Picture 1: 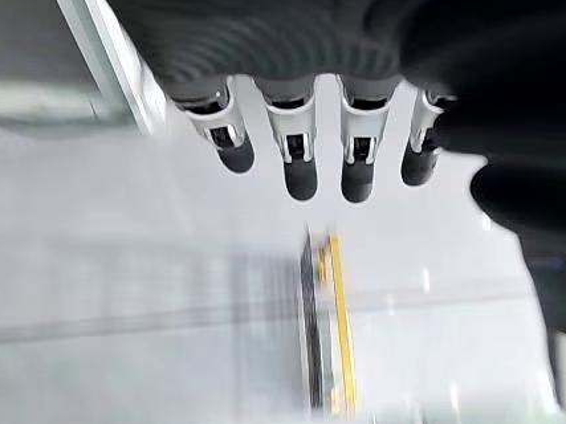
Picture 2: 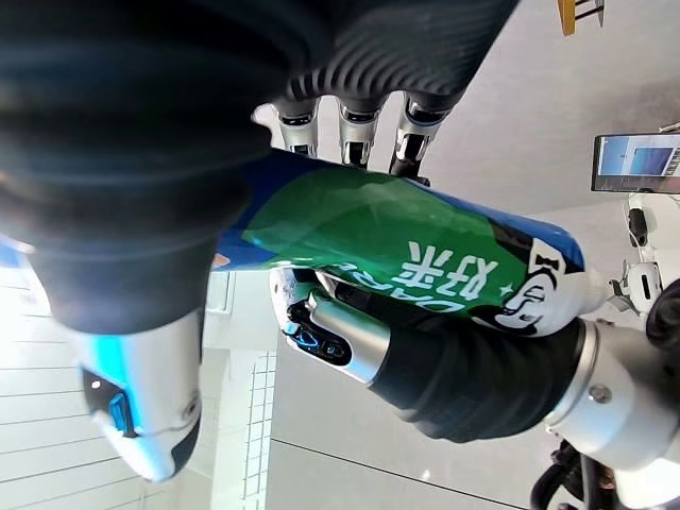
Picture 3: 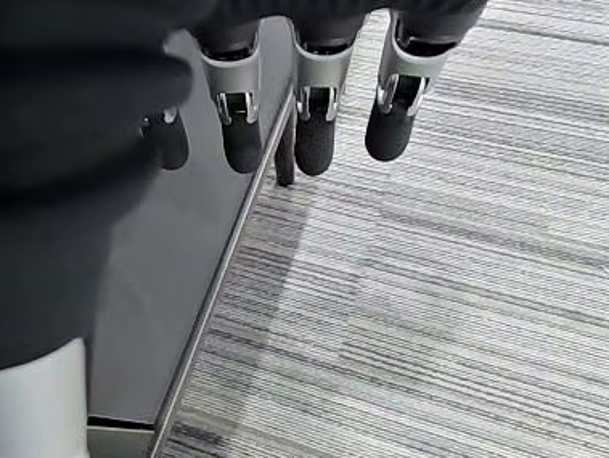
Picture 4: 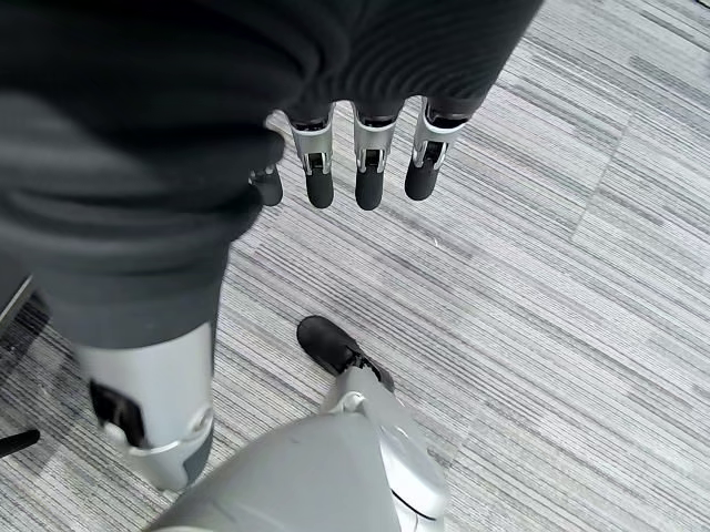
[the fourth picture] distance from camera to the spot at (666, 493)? About 56.4 cm
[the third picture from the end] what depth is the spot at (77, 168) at About 5.2 cm
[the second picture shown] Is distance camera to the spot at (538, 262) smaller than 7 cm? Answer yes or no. No
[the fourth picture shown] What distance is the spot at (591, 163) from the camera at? About 64.7 cm
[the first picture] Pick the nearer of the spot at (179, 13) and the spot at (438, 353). The spot at (179, 13)
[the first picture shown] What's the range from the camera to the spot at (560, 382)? About 13.6 cm
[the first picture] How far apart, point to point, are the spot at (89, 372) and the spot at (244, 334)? About 22.9 cm
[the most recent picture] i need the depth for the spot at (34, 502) About 57.3 cm
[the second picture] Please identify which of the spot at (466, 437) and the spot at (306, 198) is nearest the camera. The spot at (306, 198)
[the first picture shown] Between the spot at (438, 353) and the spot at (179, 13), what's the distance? About 73.6 cm
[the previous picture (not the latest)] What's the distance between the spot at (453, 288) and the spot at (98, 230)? About 58.1 cm
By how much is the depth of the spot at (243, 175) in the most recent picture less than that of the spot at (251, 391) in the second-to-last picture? 50.0 cm
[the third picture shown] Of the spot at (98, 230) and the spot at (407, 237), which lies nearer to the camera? The spot at (98, 230)
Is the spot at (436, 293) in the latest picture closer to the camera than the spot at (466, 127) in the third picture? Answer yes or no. Yes
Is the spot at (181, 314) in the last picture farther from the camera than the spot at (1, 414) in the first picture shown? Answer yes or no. No
